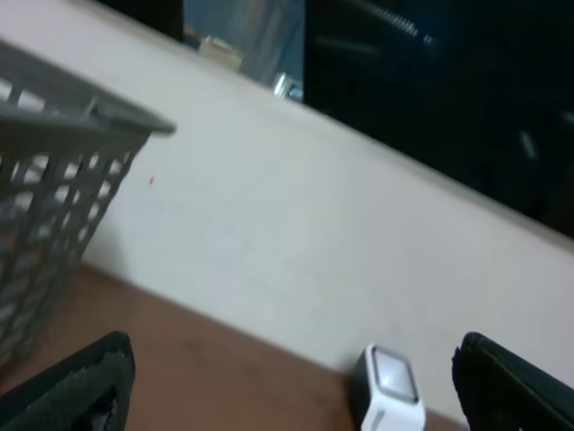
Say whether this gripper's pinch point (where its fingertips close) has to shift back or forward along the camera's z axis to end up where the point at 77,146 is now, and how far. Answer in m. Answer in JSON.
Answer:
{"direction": "forward", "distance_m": 0.140}

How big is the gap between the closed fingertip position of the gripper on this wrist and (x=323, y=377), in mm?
595

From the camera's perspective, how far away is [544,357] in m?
0.669

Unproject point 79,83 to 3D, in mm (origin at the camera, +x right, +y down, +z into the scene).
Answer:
(-203, -129, 379)

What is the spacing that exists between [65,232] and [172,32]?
1.513ft

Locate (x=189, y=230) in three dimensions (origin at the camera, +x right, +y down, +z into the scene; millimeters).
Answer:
(-156, 24, 623)

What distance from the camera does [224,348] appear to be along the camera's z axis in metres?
0.589

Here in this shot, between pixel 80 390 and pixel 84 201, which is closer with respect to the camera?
pixel 80 390

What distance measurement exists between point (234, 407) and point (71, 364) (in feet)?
1.491

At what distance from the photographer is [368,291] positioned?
0.643 meters

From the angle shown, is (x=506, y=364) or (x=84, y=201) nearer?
(x=506, y=364)

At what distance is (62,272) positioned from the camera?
333 millimetres

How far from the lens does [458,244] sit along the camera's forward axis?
2.070 ft

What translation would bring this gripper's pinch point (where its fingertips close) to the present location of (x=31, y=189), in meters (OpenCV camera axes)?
(-0.146, -0.049, 0.126)

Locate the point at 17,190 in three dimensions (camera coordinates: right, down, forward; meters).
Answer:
(-0.145, -0.013, 0.209)

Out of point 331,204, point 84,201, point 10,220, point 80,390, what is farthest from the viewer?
point 331,204

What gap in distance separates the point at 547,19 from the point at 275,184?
0.534 metres

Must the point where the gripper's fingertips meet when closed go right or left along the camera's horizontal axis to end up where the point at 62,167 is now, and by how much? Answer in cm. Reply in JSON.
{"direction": "left", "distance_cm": 13.7}

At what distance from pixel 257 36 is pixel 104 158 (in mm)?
446

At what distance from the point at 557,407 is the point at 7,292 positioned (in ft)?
1.009

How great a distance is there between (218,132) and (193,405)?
14.88 inches

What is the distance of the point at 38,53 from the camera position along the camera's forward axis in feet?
1.904

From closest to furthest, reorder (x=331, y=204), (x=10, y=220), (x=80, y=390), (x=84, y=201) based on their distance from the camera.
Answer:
(x=80, y=390) → (x=10, y=220) → (x=84, y=201) → (x=331, y=204)

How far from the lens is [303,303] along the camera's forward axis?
0.646m

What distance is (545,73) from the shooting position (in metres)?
0.654

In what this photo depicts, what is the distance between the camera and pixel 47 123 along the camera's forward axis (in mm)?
195
